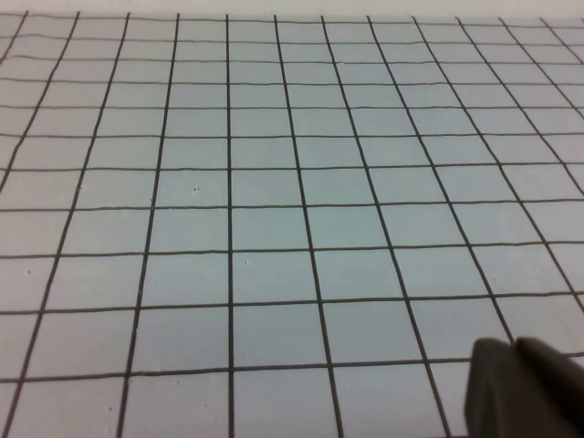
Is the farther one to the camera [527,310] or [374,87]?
[374,87]

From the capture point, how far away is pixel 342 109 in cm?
46.0

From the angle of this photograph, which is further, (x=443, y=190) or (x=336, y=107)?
(x=336, y=107)

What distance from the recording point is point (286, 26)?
557 mm

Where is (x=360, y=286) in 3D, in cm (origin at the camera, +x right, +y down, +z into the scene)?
(4.2, 3.3, 32.6)

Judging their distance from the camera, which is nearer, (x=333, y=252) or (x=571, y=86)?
(x=333, y=252)

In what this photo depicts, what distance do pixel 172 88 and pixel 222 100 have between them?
0.143ft

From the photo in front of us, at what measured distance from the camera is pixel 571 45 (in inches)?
22.48

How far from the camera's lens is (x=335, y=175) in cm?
39.8

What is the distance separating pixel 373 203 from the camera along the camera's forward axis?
1.244ft

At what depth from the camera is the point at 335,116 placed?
451 millimetres

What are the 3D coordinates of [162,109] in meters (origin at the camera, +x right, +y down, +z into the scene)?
(-0.101, -0.097, 0.441)

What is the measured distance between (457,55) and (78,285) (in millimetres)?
412

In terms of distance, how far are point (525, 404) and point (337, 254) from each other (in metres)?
0.26

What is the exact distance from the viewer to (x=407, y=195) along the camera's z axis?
38.7 centimetres

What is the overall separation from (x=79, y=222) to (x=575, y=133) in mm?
388

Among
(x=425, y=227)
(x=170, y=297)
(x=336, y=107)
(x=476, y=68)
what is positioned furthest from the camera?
(x=476, y=68)

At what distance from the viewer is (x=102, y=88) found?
1.488 ft

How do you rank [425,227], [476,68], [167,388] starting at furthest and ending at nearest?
1. [476,68]
2. [425,227]
3. [167,388]

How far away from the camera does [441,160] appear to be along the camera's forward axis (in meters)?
0.42

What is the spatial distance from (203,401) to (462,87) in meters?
0.37

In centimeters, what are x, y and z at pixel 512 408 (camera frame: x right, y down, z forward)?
(3.4, 2.8, 8.7)

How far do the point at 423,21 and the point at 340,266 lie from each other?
0.36 metres
